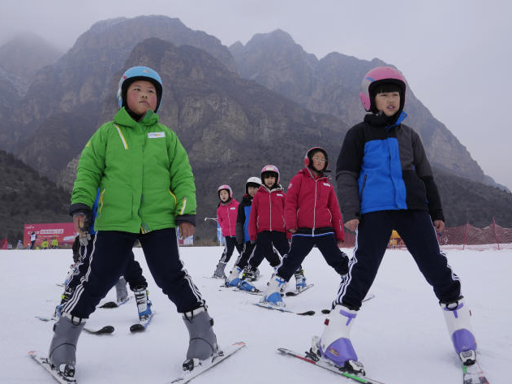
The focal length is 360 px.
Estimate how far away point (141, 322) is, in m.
3.57
